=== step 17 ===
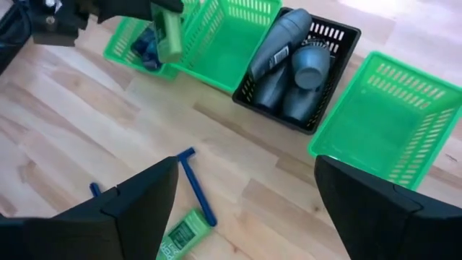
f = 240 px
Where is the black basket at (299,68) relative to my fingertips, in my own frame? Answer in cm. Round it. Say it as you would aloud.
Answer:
seven centimetres to the right, three centimetres up, seventeen centimetres forward
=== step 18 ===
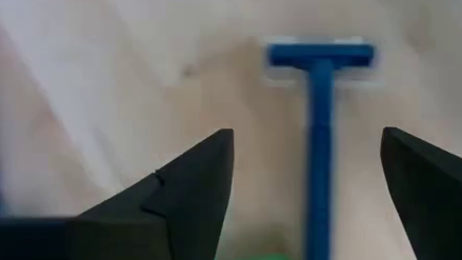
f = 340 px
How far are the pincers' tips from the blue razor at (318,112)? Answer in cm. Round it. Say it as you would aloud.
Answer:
two centimetres
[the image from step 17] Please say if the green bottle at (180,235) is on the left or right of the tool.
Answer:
left
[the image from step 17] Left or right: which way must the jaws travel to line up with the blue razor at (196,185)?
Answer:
left
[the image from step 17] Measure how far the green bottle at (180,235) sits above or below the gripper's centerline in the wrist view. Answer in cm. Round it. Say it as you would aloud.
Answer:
eighteen centimetres down
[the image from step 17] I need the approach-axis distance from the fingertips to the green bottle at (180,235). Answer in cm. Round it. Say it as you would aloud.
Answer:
fourteen centimetres
